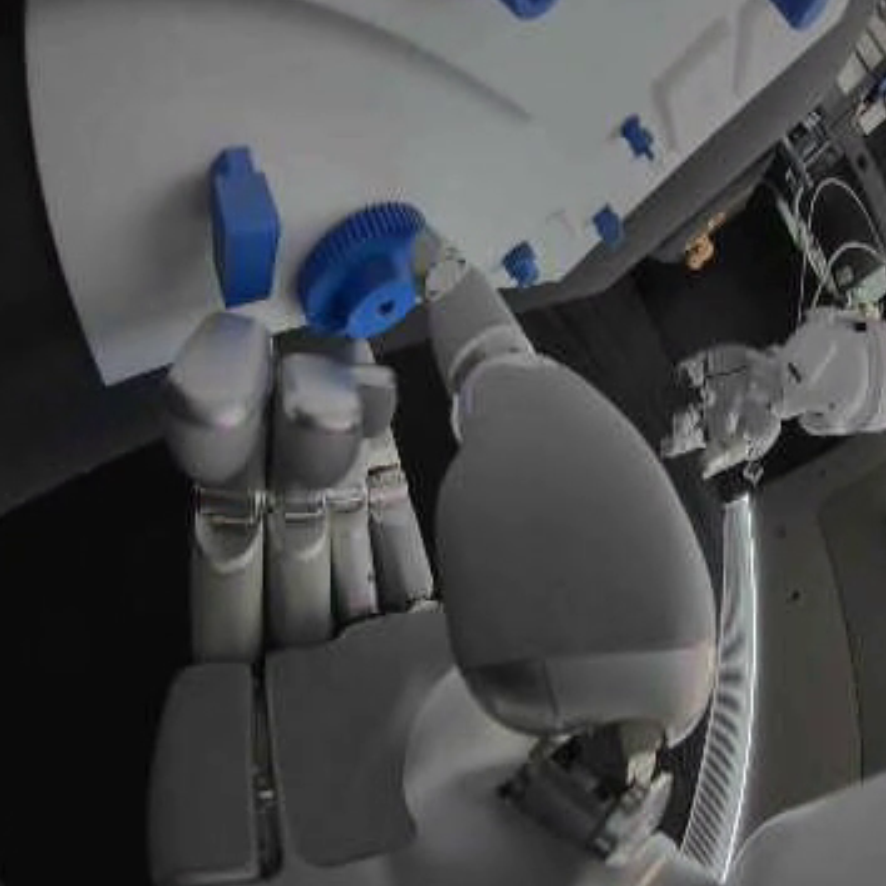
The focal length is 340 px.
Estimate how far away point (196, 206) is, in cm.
7.3
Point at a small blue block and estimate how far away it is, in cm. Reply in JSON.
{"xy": [244, 206], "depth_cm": 6.1}
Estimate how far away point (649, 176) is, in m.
0.232
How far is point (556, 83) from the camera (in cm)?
10.4
